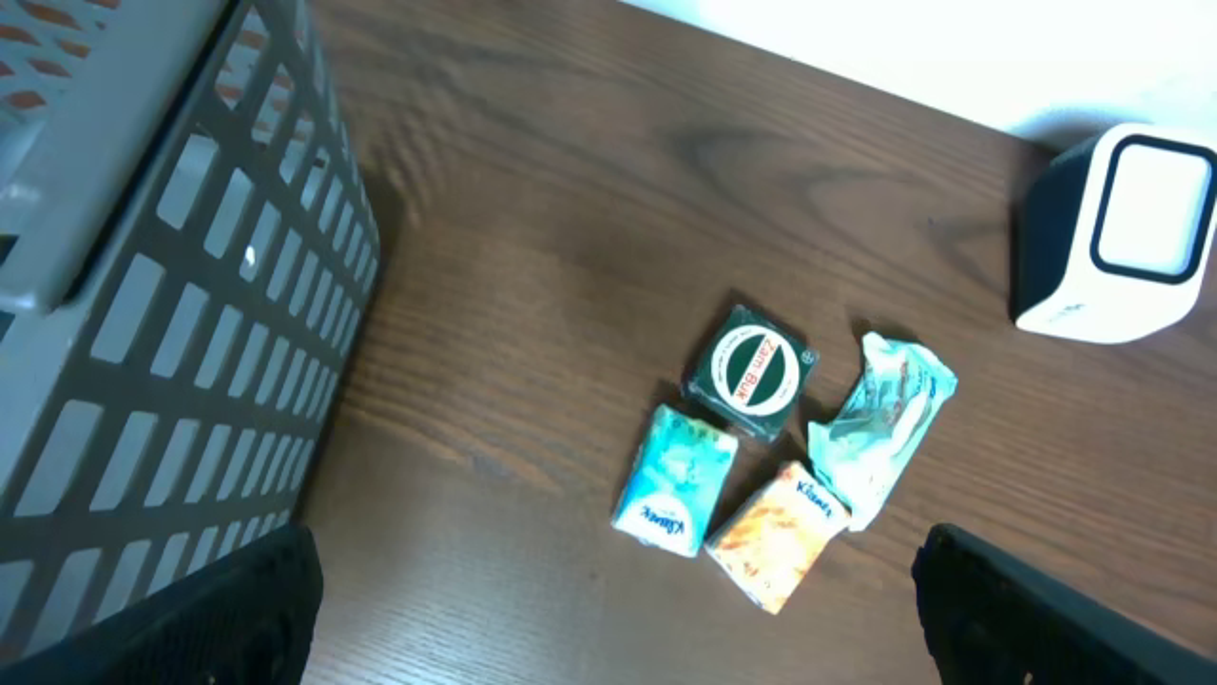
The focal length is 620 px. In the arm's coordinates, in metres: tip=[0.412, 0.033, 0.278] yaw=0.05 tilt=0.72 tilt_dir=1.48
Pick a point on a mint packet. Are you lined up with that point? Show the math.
Mint packet: pixel (687, 453)
Where the gripper would land if it went straight down: (550, 520)
Error right in the image ≈ 0.076 m
Error up in the image ≈ 0.039 m
Image right, in the arm's axes = (cos(yaw), sin(yaw)) = (cos(0.05), sin(0.05)) = (0.999, 0.050)
Image up, in the arm's axes = (-sin(yaw), cos(yaw)) = (-0.050, 0.999)
Move = error right × image right + error up × image up = 0.076 × (0.999, 0.050) + 0.039 × (-0.050, 0.999) = (0.074, 0.043) m
Goal = tip + move = (0.412, 0.033) + (0.074, 0.043) = (0.486, 0.076) m
Distance to move = √(0.074² + 0.043²) = 0.086 m
Lined up (within 0.02 m)? 0.086 ≥ 0.02, so no
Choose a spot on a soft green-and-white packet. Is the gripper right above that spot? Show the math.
Soft green-and-white packet: pixel (860, 448)
Where the gripper would land if it went straight down: (550, 520)
Error right in the image ≈ 0.178 m
Error up in the image ≈ 0.044 m
Image right, in the arm's axes = (cos(yaw), sin(yaw)) = (cos(0.05), sin(0.05)) = (0.999, 0.050)
Image up, in the arm's axes = (-sin(yaw), cos(yaw)) = (-0.050, 0.999)
Move = error right × image right + error up × image up = 0.178 × (0.999, 0.050) + 0.044 × (-0.050, 0.999) = (0.176, 0.053) m
Goal = tip + move = (0.412, 0.033) + (0.176, 0.053) = (0.588, 0.086) m
Distance to move = √(0.176² + 0.053²) = 0.184 m
Lined up (within 0.02 m)? 0.184 ≥ 0.02, so no
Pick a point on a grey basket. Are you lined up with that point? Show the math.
Grey basket: pixel (193, 236)
Where the gripper would land if it went straight down: (550, 520)
Error right in the image ≈ -0.104 m
Error up in the image ≈ 0.075 m
Image right, in the arm's axes = (cos(yaw), sin(yaw)) = (cos(0.05), sin(0.05)) = (0.999, 0.050)
Image up, in the arm's axes = (-sin(yaw), cos(yaw)) = (-0.050, 0.999)
Move = error right × image right + error up × image up = -0.104 × (0.999, 0.050) + 0.075 × (-0.050, 0.999) = (-0.108, 0.070) m
Goal = tip + move = (0.412, 0.033) + (-0.108, 0.070) = (0.304, 0.103) m
Distance to move = √((-0.108)² + 0.070²) = 0.129 m
Lined up (within 0.02 m)? 0.129 ≥ 0.02, so no
